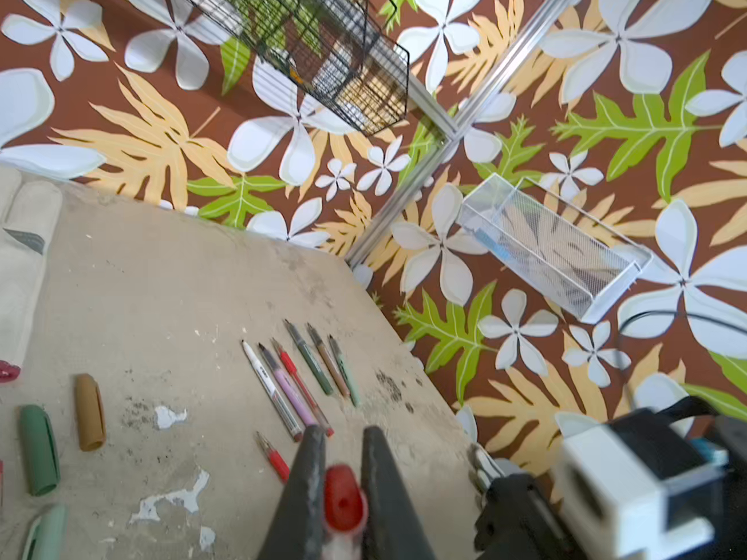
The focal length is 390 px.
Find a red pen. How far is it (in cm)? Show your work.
Location: (288, 363)
Edges: (273, 338), (330, 435)
Size in the image = sqrt((330 - 273)**2 + (435 - 338)**2) = 113 px
Physical size ~ 13.4 cm
Depth = focal length * physical size / size in the image = 390 * 13.4 / 113 = 46.2 cm
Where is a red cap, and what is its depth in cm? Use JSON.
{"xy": [346, 504], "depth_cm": 7.4}
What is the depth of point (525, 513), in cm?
20.1
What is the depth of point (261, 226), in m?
0.785
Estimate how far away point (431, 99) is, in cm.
77.1
